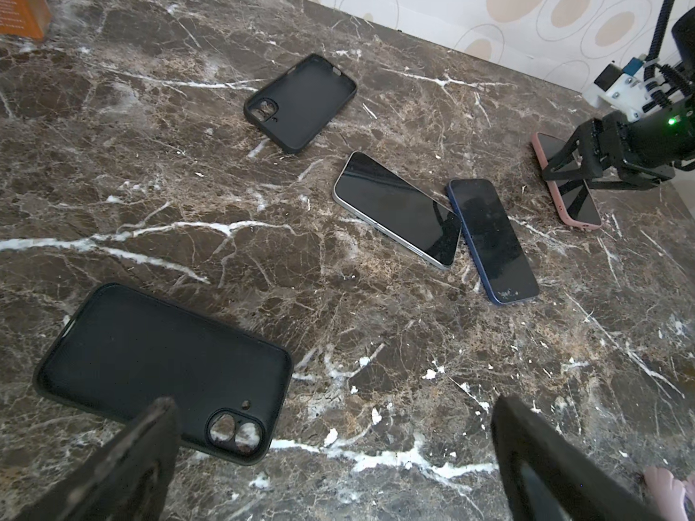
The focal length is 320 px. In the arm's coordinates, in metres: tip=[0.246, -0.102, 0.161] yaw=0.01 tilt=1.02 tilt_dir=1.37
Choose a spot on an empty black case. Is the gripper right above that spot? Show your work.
Empty black case: at (300, 100)
Where the gripper would land: (263, 428)
Gap right in the picture ≈ 0.006 m
Gap up in the picture ≈ 0.308 m
Picture right, in the arm's axes = (cos(yaw), sin(yaw)) = (cos(0.01), sin(0.01)) = (1.000, 0.010)
Picture up, in the arm's axes = (-sin(yaw), cos(yaw)) = (-0.010, 1.000)
Move = gap right · picture right + gap up · picture up = 0.006 · (1.000, 0.010) + 0.308 · (-0.010, 1.000) = (0.003, 0.308) m
Goal = tip + move = (0.246, -0.102) + (0.003, 0.308) = (0.249, 0.206) m
Length of the move = √(0.003² + 0.308²) = 0.308 m
Lined up (within 0.02 m)? 0.308 ≥ 0.02, so no
